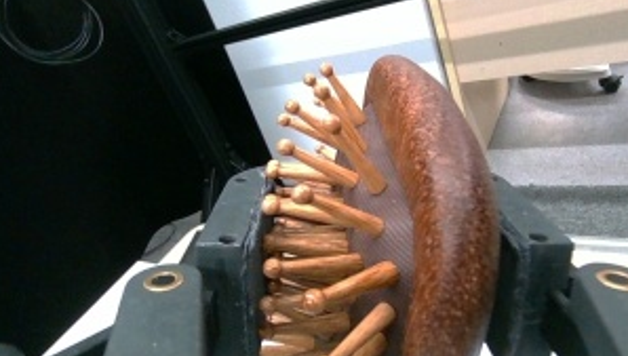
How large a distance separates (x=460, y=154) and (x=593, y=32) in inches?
49.95

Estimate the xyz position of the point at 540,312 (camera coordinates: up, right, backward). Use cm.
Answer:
(-2.4, 4.0, -8.0)

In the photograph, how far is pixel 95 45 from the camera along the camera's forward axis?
4.373 ft

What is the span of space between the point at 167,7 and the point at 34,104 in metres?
0.447

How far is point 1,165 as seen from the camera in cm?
118.1

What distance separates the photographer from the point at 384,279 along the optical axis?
0.081 meters

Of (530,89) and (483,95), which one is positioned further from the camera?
(530,89)

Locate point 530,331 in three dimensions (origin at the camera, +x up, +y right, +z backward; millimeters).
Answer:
(-28, 39, -81)

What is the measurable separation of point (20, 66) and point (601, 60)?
1494 millimetres

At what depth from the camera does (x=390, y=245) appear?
8.4 cm

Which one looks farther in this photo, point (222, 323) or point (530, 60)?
point (530, 60)

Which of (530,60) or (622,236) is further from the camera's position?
(530,60)

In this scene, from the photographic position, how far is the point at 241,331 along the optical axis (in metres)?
0.081

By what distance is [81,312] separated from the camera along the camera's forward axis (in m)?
1.380

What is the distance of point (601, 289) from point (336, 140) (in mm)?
56

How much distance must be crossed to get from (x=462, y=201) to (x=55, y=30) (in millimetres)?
1448

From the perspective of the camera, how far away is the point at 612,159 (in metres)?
1.316

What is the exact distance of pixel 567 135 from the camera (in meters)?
1.483

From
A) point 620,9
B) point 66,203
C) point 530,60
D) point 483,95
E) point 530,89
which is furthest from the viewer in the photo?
point 530,89

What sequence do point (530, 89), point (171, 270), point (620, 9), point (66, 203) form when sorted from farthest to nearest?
point (530, 89), point (66, 203), point (620, 9), point (171, 270)

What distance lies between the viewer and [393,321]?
8.1 cm

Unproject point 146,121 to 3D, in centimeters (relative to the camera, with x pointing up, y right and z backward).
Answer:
(18.2, -53.3, -146.5)

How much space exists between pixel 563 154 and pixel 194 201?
1.240m
